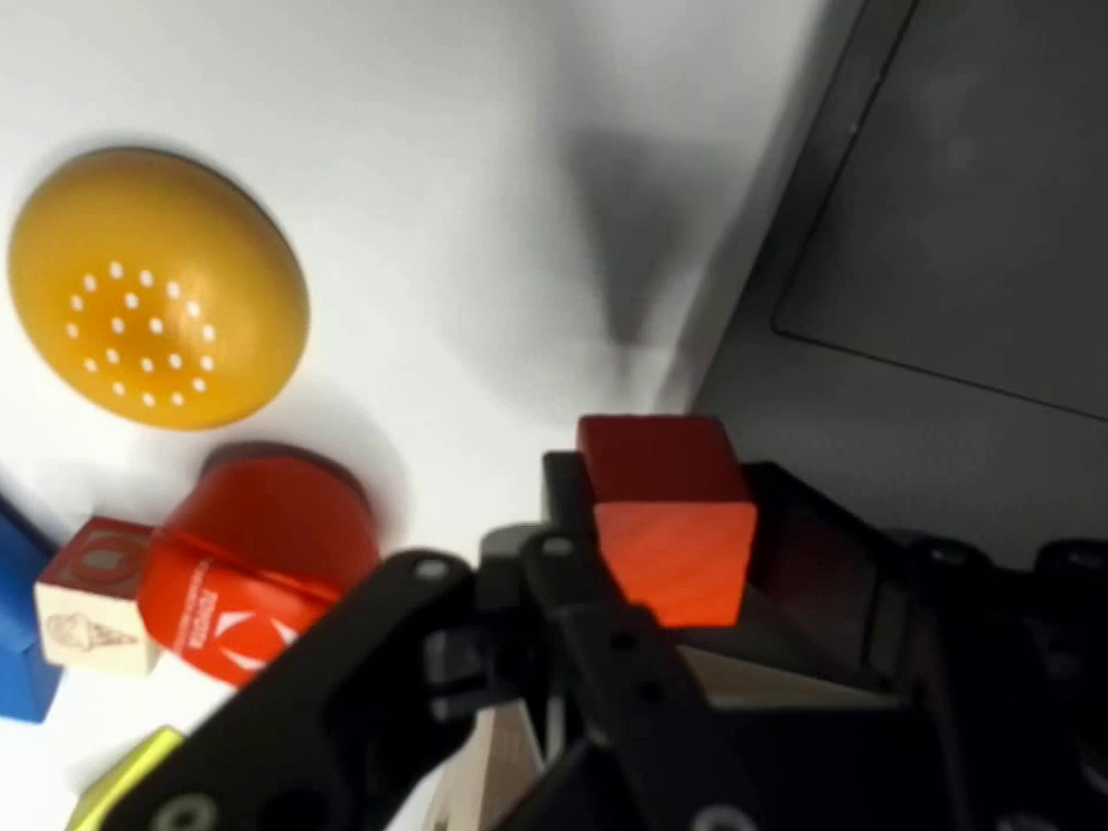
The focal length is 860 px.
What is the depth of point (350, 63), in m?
0.169
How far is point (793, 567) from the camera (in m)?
0.141
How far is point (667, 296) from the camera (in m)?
0.189
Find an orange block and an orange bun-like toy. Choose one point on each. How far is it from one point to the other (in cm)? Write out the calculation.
Orange block: pixel (676, 562), depth ≈ 15.5 cm
Orange bun-like toy: pixel (156, 288), depth ≈ 17.5 cm
Difference across the image ≈ 11.5 cm
Depth difference = 17.5 - 15.5 = 2.0 cm
Distance = √(difference across the image² + depth difference²) = √(11.5² + 2.0²) = 11.7 cm
